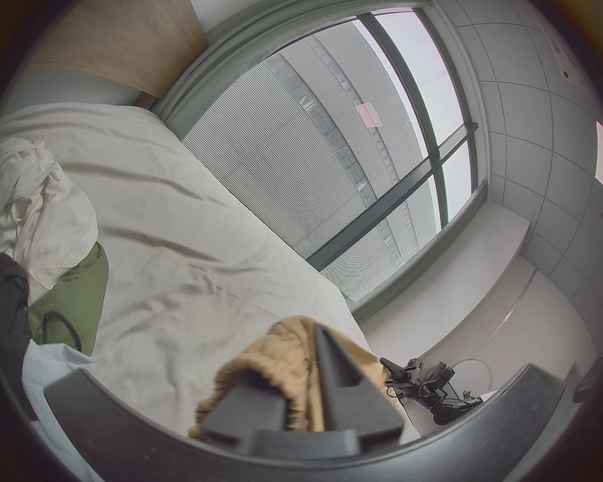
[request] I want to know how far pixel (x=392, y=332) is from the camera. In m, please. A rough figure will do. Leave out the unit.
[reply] 1.6
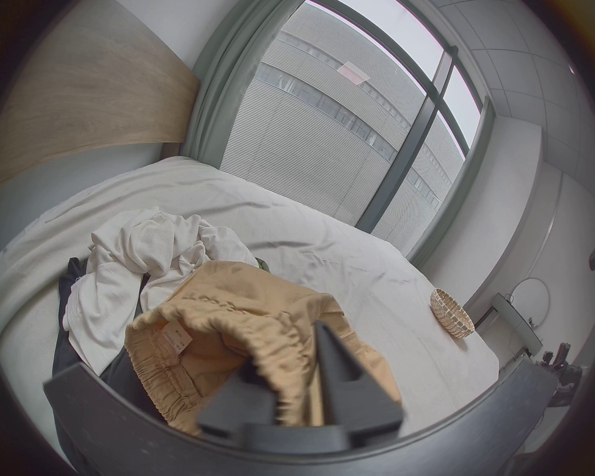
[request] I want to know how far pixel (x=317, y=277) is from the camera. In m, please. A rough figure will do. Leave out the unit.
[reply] 0.4
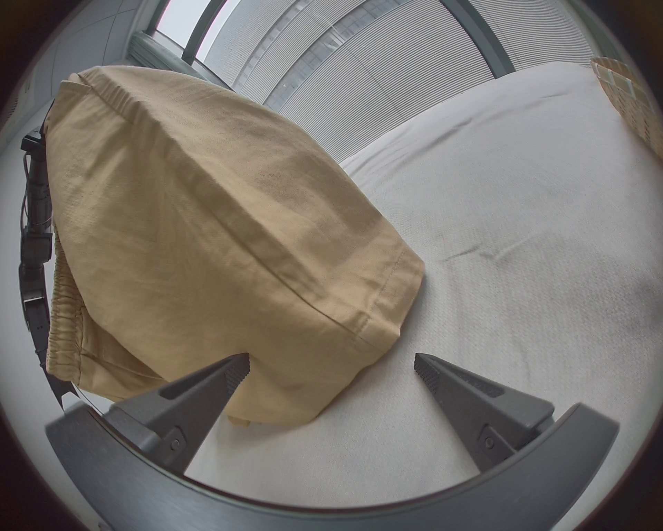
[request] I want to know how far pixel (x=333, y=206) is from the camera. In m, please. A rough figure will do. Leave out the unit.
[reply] 0.1
